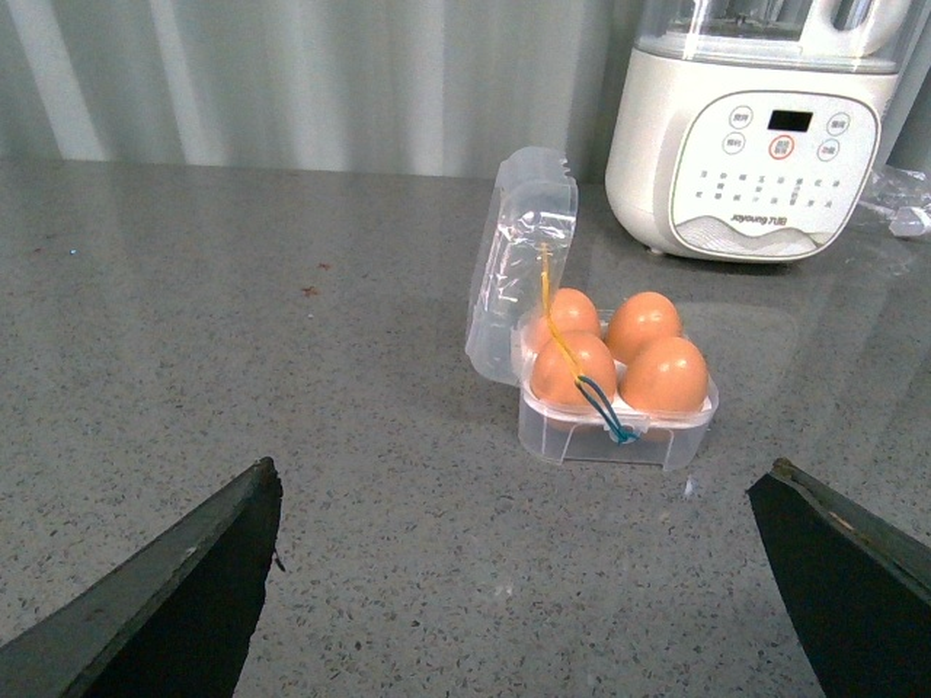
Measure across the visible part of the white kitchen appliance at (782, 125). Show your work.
Physical size ≈ 20.4 cm
Opposite edges: (623, 92), (876, 145)
Size in the image = √((876 - 623)² + (145 - 92)²) = 258 px
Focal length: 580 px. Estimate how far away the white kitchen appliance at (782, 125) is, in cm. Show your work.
Distance = focal length × physical size / size in the image = 580 × 20.4 / 258 = 45.9 cm
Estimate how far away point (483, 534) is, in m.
0.254
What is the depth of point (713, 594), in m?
0.233
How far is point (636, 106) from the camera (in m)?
0.503
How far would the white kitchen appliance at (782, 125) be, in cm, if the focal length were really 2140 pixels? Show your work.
Distance = focal length × physical size / size in the image = 2140 × 20.4 / 258 = 169.2 cm
